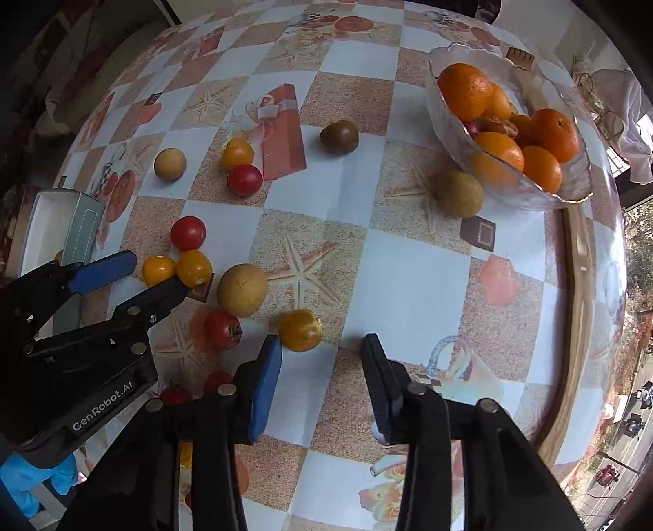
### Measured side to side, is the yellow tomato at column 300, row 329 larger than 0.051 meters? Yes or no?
No.

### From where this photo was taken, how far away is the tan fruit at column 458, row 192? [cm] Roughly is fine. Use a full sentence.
In this image, the depth of the tan fruit at column 458, row 192 is roughly 11 centimeters.

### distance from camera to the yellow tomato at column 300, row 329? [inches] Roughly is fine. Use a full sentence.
From the lens, the yellow tomato at column 300, row 329 is about 5 inches away.

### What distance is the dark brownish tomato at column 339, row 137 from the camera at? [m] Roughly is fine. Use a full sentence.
The dark brownish tomato at column 339, row 137 appears at a camera distance of 0.13 meters.

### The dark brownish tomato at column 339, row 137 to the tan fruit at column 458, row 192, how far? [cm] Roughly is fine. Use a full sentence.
The segment joining the dark brownish tomato at column 339, row 137 and the tan fruit at column 458, row 192 has a length of 7 centimeters.

